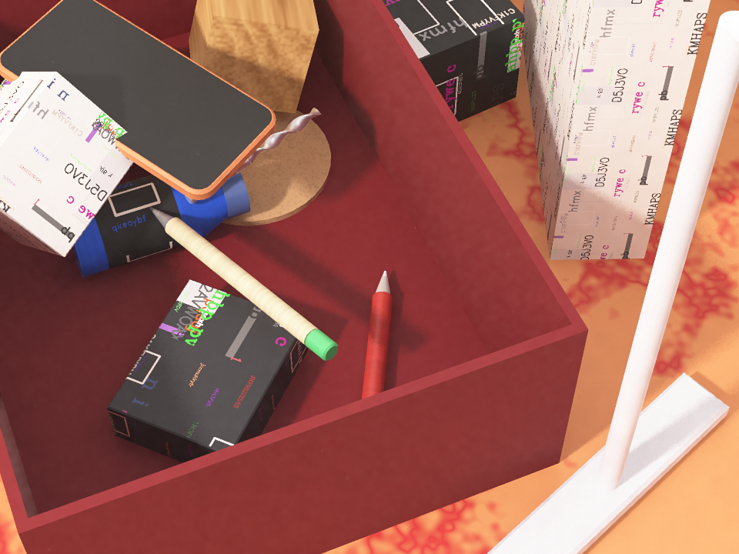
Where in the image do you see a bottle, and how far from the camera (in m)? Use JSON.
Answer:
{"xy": [141, 229], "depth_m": 0.772}

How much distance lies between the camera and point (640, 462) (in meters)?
0.713

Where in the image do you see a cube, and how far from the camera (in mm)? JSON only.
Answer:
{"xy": [257, 46], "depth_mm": 810}

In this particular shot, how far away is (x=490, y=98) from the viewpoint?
0.870 meters

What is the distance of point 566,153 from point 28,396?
31.1cm

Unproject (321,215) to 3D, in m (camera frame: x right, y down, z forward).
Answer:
(-0.028, -0.036, 0.822)

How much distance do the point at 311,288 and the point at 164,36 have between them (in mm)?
223

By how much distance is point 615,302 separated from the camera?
78.8 cm

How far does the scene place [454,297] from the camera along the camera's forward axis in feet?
2.581

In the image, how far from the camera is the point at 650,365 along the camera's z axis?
0.614 metres

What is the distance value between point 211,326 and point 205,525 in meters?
0.141

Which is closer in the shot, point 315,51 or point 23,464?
point 23,464

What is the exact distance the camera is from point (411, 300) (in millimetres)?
785

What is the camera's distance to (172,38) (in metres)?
0.911

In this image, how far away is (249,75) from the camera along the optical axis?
32.43 inches

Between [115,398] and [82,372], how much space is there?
5.1cm

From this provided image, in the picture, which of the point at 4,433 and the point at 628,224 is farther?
the point at 628,224

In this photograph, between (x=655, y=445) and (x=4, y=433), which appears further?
(x=655, y=445)

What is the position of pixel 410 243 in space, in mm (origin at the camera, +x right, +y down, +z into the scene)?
(24, -19, 810)
